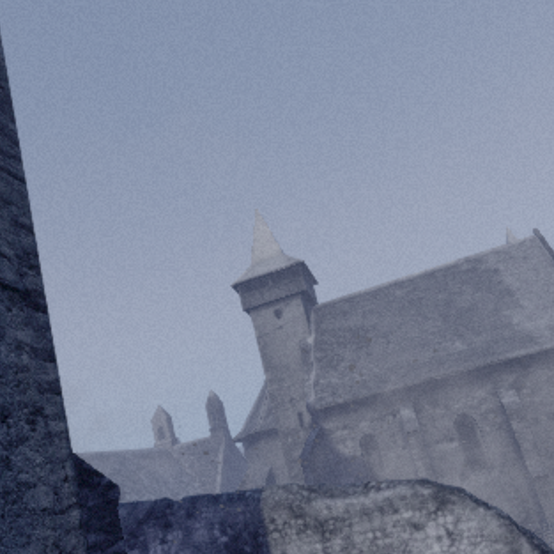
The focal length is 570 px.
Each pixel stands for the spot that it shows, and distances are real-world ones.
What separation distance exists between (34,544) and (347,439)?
24411 millimetres

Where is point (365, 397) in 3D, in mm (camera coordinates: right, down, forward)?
(4163, 5953, 27054)

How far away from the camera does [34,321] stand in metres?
4.49

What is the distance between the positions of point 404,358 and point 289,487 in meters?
19.4

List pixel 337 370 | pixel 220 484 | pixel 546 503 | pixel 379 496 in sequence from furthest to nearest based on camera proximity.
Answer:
pixel 220 484, pixel 337 370, pixel 546 503, pixel 379 496

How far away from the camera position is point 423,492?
27.5 ft

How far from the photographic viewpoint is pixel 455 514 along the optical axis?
813 centimetres

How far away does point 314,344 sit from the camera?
30.8 m

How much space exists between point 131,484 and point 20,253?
1504 inches

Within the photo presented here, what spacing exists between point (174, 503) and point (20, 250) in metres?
6.67

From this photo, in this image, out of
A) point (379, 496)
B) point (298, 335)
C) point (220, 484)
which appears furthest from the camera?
point (220, 484)

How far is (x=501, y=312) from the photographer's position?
28.0m

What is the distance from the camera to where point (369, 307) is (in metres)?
31.6

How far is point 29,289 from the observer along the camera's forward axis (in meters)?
4.58

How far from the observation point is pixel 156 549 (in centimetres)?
950

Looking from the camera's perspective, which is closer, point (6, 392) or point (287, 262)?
point (6, 392)

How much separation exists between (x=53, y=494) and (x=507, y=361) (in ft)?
82.4

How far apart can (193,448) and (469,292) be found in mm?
31324

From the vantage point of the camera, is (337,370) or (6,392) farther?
(337,370)

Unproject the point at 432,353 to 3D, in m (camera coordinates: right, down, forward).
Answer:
(7.35, 3.85, 27.46)

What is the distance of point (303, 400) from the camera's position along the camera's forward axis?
30.2 meters

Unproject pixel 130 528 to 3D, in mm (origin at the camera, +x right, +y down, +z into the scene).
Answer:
(-2716, 4656, 9757)
